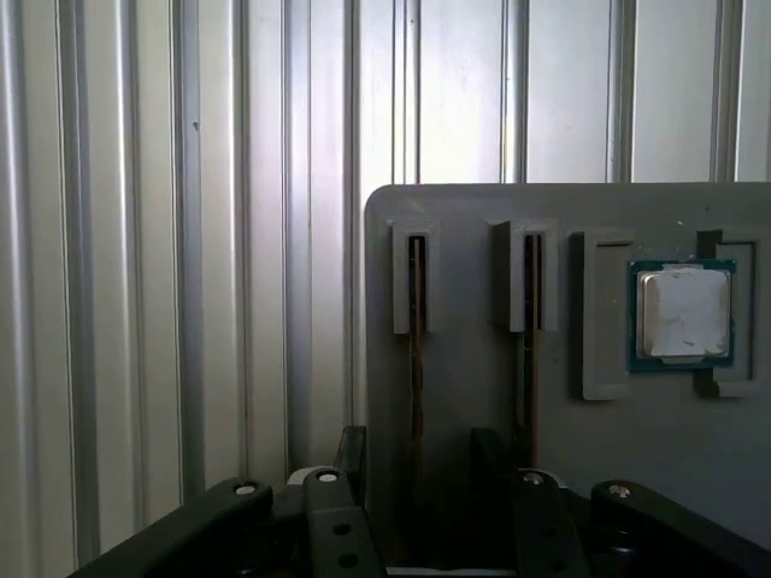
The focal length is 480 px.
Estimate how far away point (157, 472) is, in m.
0.18
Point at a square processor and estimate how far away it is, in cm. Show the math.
Location: (681, 325)
Opposite edges: (681, 261), (681, 369)
Size in pixels = 369 - 261 = 108 px
Physical size ≈ 3.7 cm
Depth = focal length · physical size / size in pixels = 480 · 3.7 / 108 = 16.4 cm
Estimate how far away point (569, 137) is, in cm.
17.3
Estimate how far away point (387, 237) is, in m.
0.16
